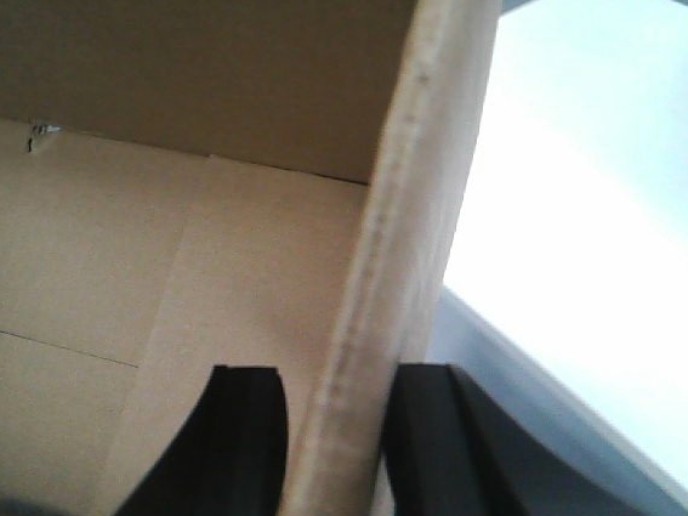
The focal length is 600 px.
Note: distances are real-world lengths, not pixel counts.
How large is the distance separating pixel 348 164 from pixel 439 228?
17.5cm

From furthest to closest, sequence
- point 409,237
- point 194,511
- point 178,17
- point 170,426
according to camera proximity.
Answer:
point 170,426 > point 178,17 > point 409,237 > point 194,511

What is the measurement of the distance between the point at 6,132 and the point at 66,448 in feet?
0.640

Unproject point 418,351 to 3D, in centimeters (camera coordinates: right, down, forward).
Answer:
(1.9, 2.4, 15.3)

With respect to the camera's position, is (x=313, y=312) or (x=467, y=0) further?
(x=313, y=312)

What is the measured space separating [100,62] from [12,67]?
2.11 inches

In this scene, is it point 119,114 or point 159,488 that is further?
point 119,114

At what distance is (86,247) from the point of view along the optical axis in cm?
34.4

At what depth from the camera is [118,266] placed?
0.339 m

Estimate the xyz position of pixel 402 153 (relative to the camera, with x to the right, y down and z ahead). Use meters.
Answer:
(0.008, -0.014, 0.081)

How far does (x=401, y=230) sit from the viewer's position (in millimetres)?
85

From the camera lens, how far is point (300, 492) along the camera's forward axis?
7.5 centimetres

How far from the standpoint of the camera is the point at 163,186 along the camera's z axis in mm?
347

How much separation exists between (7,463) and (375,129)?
25.8cm

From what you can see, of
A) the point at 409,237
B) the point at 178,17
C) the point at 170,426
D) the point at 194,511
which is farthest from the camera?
the point at 170,426

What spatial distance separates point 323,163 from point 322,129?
32mm

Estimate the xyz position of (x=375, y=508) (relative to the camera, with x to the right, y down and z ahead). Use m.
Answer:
(0.006, 0.045, 0.110)

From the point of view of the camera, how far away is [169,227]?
34.4cm

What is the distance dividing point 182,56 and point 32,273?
17.5cm

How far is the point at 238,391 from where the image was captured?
0.098 meters

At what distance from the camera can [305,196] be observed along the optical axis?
33.6 centimetres

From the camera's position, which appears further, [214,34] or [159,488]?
[214,34]

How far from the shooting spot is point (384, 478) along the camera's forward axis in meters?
0.111
